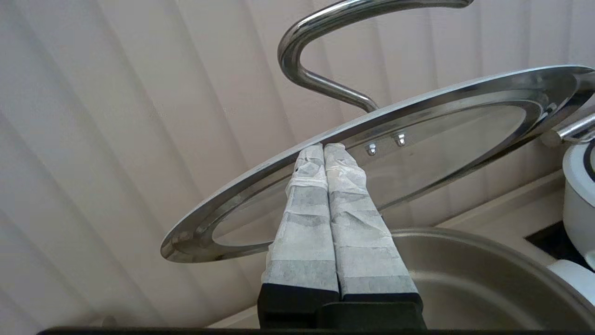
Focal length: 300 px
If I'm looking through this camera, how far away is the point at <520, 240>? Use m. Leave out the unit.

0.457

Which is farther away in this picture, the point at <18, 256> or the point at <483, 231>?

point at <483, 231>

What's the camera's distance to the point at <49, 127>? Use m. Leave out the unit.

0.358

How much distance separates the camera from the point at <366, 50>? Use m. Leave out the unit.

0.402

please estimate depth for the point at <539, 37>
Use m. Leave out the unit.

0.449

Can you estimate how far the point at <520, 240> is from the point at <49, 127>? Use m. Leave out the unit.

0.661

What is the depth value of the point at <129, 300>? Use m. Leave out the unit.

0.471

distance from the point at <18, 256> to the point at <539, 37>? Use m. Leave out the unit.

0.801

